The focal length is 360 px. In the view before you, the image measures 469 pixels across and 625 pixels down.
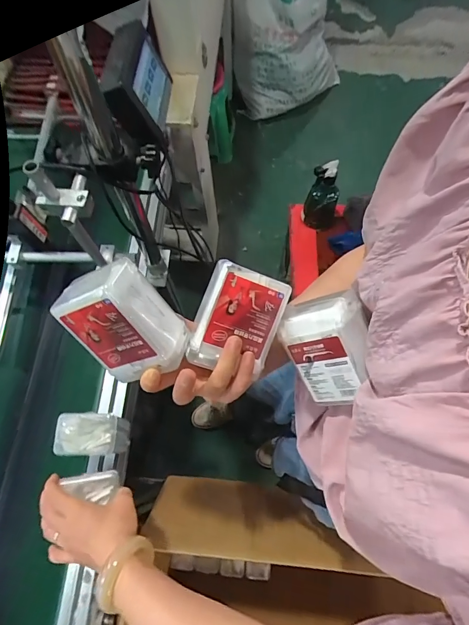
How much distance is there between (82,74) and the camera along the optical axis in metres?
0.35

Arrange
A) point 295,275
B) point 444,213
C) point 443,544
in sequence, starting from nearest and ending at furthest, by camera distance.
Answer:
point 443,544 → point 444,213 → point 295,275

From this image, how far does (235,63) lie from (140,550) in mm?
1957

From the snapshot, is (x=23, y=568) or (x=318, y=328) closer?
(x=318, y=328)

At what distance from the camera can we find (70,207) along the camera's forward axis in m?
0.42

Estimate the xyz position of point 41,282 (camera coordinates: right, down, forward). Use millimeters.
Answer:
(-372, -58, 702)

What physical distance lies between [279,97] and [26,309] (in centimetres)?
129.0

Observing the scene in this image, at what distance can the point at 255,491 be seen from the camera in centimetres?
72.8

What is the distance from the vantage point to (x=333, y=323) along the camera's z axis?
33.4 cm

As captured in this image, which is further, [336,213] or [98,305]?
[336,213]

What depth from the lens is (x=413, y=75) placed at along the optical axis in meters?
1.60

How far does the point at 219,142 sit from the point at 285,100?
12.15 inches

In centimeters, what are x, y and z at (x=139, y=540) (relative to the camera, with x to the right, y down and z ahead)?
(-10.6, 25.6, 40.9)

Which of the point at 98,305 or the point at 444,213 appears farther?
the point at 98,305

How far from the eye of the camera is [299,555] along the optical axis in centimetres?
55.9

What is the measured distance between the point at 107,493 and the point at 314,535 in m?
0.35

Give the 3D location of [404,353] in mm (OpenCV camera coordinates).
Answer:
(124, 30, 266)

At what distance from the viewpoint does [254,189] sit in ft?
5.40

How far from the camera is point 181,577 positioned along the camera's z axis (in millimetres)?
794

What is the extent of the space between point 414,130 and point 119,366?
32.0 centimetres

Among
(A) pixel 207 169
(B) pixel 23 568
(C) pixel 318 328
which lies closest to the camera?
(C) pixel 318 328

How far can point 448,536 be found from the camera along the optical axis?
0.20m

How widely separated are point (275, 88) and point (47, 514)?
61.43 inches
